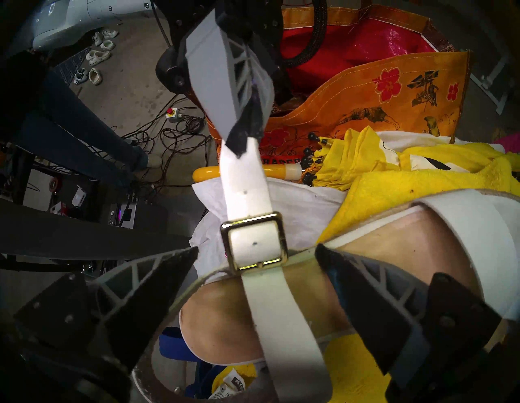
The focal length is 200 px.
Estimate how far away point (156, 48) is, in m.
1.651
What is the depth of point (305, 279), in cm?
11.1
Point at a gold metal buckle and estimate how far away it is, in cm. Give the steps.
Location: (275, 216)
Edges: (224, 249), (285, 236)
Size in the image = √((285 − 224)² + (249 − 236)²) = 62 px
Physical size ≈ 2.9 cm
Depth = focal length × physical size / size in the image = 200 × 2.9 / 62 = 9.4 cm
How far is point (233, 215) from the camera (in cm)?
9.3
